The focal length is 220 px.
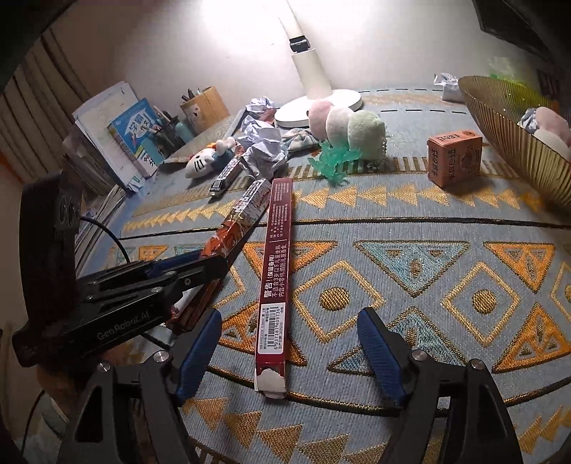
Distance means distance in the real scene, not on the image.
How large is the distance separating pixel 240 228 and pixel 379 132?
0.498ft

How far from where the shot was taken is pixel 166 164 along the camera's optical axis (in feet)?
1.36

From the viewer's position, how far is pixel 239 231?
0.19 m

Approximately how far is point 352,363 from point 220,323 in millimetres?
76

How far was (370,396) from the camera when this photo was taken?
93mm

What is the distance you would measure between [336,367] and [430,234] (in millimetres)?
109

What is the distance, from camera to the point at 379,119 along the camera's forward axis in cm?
15.8

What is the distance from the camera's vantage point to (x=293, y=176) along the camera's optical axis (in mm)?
227

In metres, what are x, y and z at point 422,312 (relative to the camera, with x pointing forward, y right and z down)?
(0.107, 0.078, 0.035)

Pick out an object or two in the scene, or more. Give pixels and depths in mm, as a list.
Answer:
- dark red box (274, 286): 135 mm

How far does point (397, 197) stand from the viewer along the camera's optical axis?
16.2cm

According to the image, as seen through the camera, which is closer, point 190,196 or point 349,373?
point 349,373

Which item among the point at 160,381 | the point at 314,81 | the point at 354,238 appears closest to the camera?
the point at 160,381

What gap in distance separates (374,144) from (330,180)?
0.184 feet

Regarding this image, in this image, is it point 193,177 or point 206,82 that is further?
point 206,82

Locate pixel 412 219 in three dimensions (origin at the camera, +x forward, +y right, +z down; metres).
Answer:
(0.145, 0.093, -0.025)

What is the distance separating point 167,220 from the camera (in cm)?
28.7

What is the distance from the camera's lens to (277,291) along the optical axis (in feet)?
0.43
